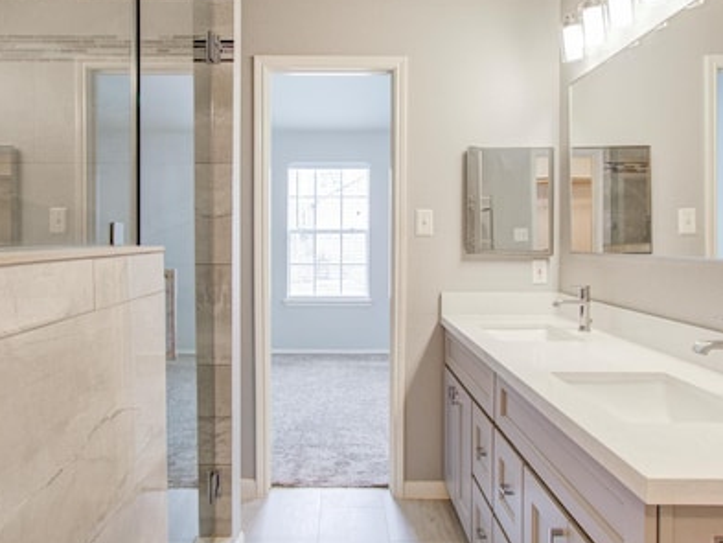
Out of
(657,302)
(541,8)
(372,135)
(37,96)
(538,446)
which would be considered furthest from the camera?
(372,135)

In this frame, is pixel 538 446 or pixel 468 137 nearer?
pixel 538 446

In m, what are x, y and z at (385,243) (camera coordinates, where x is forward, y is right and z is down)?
(6.02, 0.25, -0.31)

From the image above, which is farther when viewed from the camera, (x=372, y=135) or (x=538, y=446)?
(x=372, y=135)

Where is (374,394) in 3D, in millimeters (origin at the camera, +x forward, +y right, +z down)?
(4539, 96, 981)

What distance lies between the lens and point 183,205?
1.87 metres

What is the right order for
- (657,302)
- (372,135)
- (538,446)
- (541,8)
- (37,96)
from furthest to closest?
1. (372,135)
2. (541,8)
3. (657,302)
4. (538,446)
5. (37,96)

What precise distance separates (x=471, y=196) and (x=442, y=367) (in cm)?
81

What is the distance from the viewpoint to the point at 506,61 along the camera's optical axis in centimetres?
257

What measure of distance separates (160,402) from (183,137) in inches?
36.4

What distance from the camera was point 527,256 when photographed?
8.62 ft

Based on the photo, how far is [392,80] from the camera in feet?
8.43

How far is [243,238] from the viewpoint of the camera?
2528mm

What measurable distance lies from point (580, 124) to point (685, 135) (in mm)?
773

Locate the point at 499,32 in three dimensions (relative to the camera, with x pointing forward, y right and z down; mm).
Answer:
(2561, 640, -1118)

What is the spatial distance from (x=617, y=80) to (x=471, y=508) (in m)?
1.67

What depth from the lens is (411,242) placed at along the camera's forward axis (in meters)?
2.60

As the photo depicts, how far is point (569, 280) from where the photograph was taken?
2575 mm

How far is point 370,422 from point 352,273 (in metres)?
2.51

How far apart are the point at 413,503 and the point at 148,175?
1899 millimetres

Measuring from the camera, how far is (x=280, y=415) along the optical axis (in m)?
3.98

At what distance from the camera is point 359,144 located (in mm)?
5952

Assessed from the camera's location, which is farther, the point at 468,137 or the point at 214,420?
the point at 468,137
